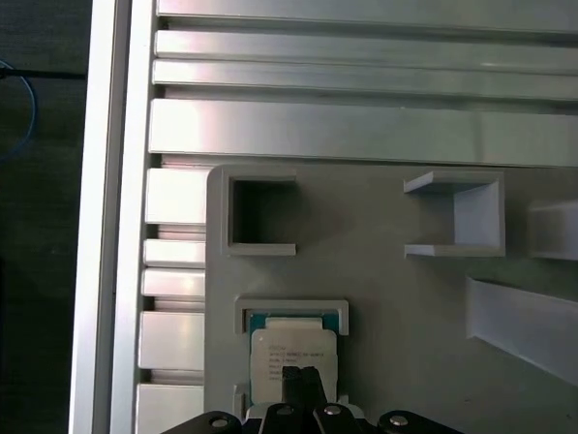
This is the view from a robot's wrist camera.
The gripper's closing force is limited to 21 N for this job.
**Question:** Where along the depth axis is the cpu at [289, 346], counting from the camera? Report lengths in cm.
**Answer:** About 18.8 cm.

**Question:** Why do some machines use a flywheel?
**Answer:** A flywheel stores rotational energy and helps keep the machine's speed steady.

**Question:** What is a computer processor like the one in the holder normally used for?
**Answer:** Running a computer's instructions

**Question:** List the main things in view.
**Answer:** Grey plate with holders, silver chip, metal surface, black gripper, blue cable

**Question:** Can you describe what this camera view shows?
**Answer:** A grey plate with several raised holders sits on a ridged, silvery metal surface. One holder near the bottom contains a flat silver piece with a teal edge and small printed text, and dark gripper parts reach in over it. The left side of the view is dark, with a blue cable visible.

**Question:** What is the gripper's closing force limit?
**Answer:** 21 N

